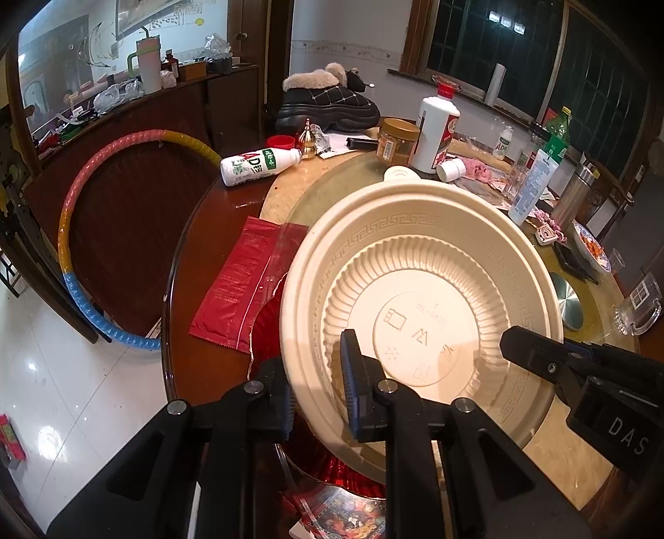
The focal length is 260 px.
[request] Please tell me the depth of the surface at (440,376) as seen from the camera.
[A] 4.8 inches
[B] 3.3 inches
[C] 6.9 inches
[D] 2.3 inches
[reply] [A] 4.8 inches
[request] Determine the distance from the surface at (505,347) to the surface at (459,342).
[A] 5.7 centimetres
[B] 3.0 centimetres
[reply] [B] 3.0 centimetres
